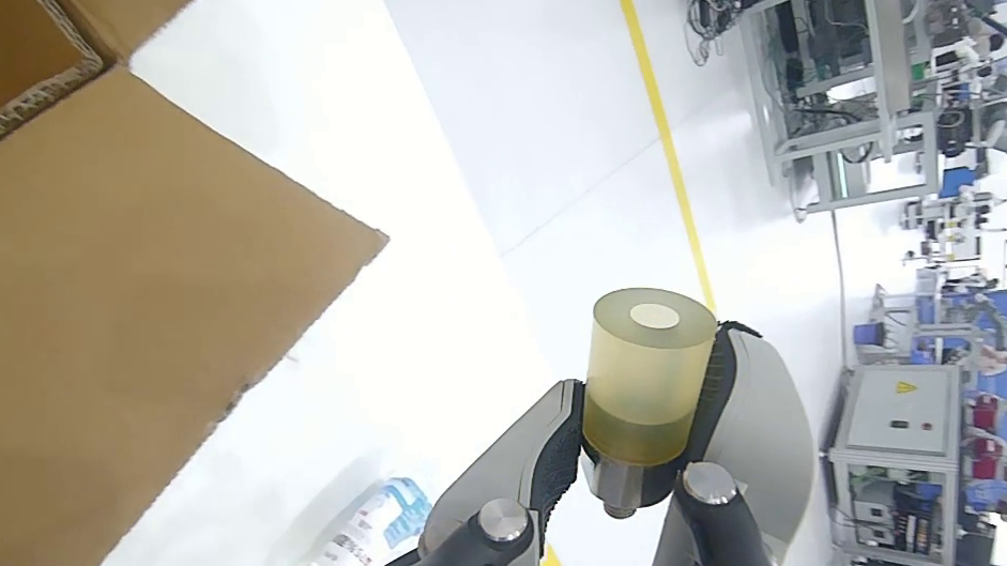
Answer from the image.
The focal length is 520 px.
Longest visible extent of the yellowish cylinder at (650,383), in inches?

roughly 1.5 inches

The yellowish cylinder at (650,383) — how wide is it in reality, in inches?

roughly 0.9 inches

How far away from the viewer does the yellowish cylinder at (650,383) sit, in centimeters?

roughly 10.0 centimeters

